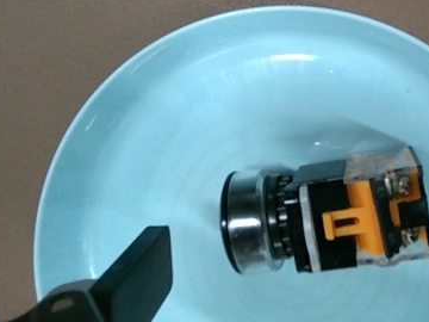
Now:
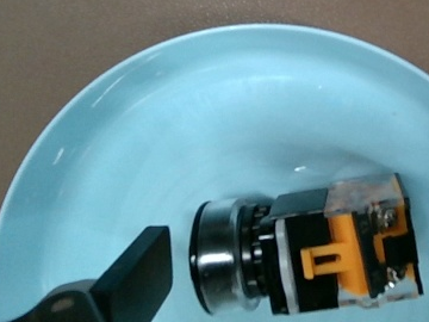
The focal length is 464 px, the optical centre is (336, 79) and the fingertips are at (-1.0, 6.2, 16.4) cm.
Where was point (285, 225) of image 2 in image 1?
[308, 191]
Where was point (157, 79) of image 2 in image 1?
[184, 59]
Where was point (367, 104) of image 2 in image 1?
[382, 81]
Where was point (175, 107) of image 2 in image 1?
[202, 86]
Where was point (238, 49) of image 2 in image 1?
[259, 30]
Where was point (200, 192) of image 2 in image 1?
[226, 164]
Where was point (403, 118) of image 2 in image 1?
[416, 95]
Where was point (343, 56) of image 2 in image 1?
[360, 36]
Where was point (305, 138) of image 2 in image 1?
[324, 114]
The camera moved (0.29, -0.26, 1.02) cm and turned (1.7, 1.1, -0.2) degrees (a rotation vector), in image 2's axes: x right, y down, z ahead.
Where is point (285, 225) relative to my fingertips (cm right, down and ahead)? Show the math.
Match in image 1: (308, 191)
Lens distortion: small
Corrected for the turn = (308, 191) rotated by (-1.7, -1.1, 0.2) degrees = (298, 206)
Disparity in y = 206 − 225 = -19 px
Pixels from centre = 206 − 79 = 127 px
Depth = (focal length × move down − pixels from centre × move ahead) ÷ disparity = (464 × (-0.26) − 127 × 1.02) ÷ (-19) = (-120.64 − 129.54) ÷ (-19) = -250.18 ÷ (-19) = 13.2 cm
Right of the camera = (x − centre x) × depth ÷ focal length = (285 − 336) × 13.2 ÷ 464 = -1.5 cm
Down from the camera = (y − centre y) × depth ÷ focal length = (225 − 79) × 13.2 ÷ 464 = 4.2 cm
From the fingertips = (right, down, depth) − fingertips = (-1.5, 4.2, 13.2) − (-1.0, 6.2, 16.4) = (-0.5, -2.0, -3.2) cm
Between the fingers? no
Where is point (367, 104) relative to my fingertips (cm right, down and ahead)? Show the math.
Match in image 1: (382, 81)
Lens distortion: small
Corrected for the turn = (382, 81) rotated by (-1.7, -1.1, 0.2) degrees = (373, 95)
Disparity in y = 95 − 104 = -9 px, too small to triangulate
Estimated depth ≈ 15.3 cm
Right of the camera = (x − centre x) × depth ÷ focal length = (367 − 336) × 15.3 ÷ 464 = 1.0 cm
Down from the camera = (y − centre y) × depth ÷ focal length = (104 − 79) × 15.3 ÷ 464 = 0.8 cm
From the fingertips = (right, down, depth) − fingertips = (1.0, 0.8, 15.3) − (-1.0, 6.2, 16.4) = (2.0, -5.4, -1.1) cm
Between the fingers? no
